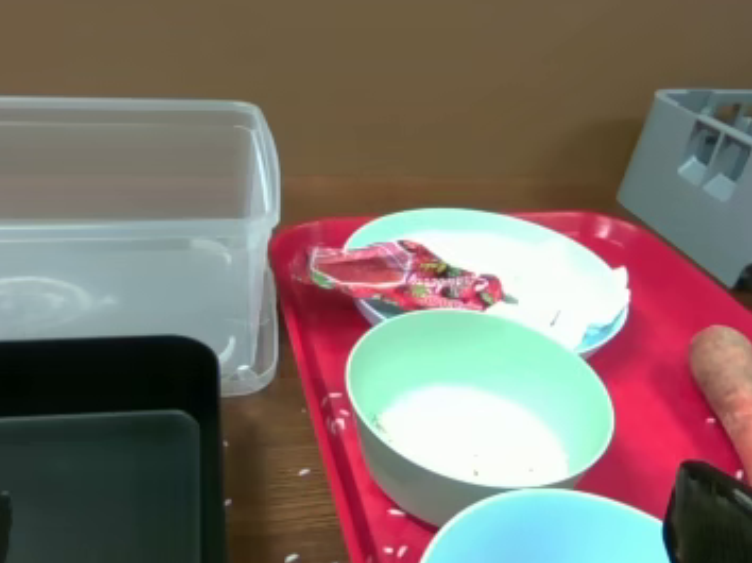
The pale blue plate seen at [555, 549] sits twenty-one centimetres from the gripper's fingertips.
The gap from the gripper tips to the tray seen at [668, 430] is around thirty-three centimetres.
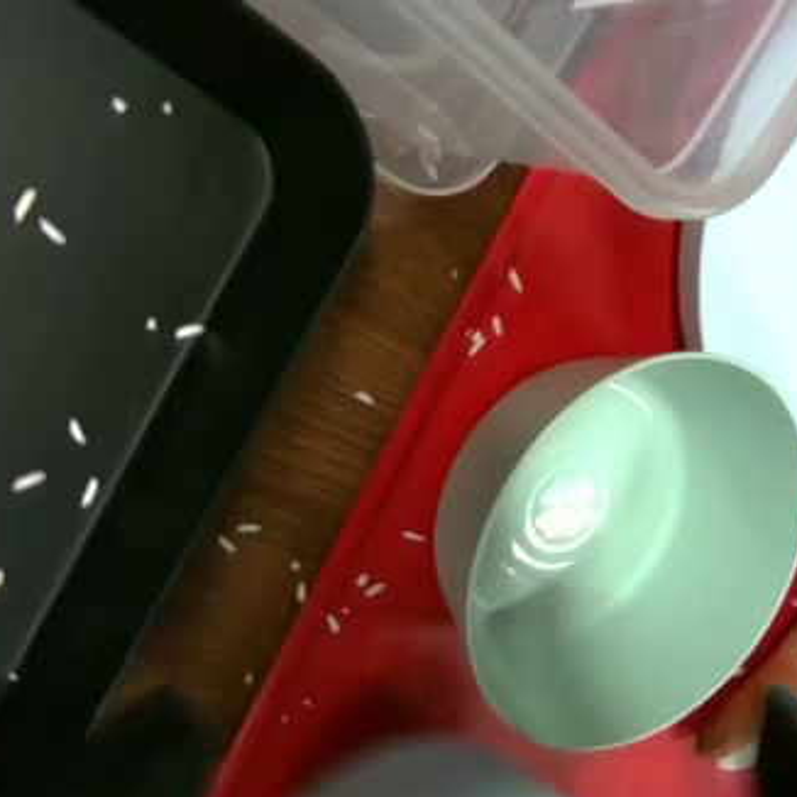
The tray seen at [370, 683] sits sixteen centimetres from the gripper's fingertips.
